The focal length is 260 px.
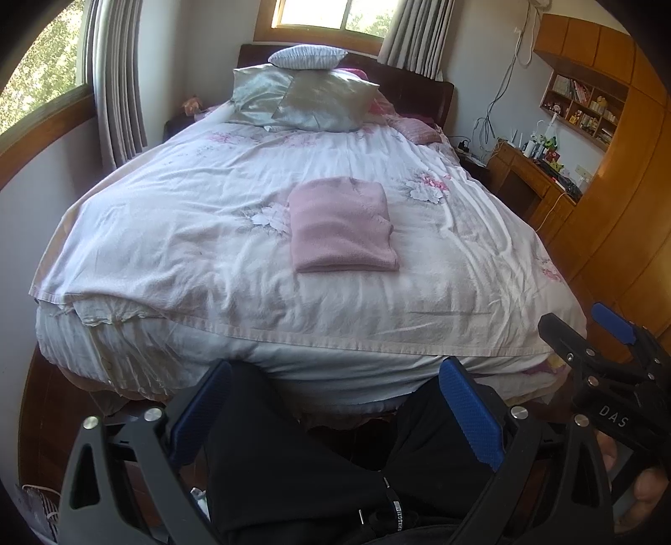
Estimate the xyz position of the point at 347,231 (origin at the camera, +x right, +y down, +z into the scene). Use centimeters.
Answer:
(2.6, -10.8, 52.7)

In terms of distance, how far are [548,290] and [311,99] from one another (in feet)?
4.212

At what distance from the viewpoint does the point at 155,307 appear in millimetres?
392

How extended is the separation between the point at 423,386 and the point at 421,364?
0.064 metres

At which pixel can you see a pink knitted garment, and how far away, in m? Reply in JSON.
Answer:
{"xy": [342, 225], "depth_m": 0.531}

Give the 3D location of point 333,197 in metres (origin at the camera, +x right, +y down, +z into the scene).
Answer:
(-0.003, -0.199, 0.575)

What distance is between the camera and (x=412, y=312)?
0.496 meters

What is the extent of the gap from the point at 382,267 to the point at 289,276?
0.614ft

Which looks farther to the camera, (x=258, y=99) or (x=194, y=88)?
(x=194, y=88)

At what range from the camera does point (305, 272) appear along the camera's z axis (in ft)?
1.636

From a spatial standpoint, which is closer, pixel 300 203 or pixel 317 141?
pixel 300 203

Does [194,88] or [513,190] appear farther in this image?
[513,190]

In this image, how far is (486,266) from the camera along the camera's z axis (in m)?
0.610

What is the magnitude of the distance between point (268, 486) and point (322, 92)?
4.722 feet

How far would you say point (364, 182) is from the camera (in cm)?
63.6

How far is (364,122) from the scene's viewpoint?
1242 mm

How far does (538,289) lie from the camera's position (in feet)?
1.991

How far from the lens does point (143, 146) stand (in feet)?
3.573
